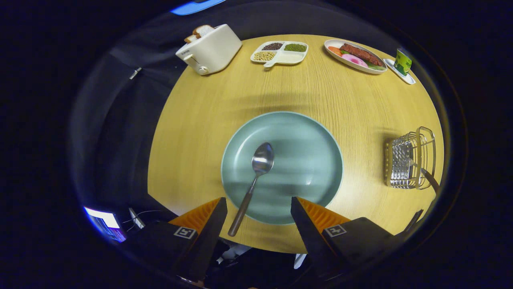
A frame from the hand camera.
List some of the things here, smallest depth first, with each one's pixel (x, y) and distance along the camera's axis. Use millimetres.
- light green plate: [308, 163], 209 mm
- metal spoon: [262, 160], 228 mm
- white divided tray: [281, 56], 274 mm

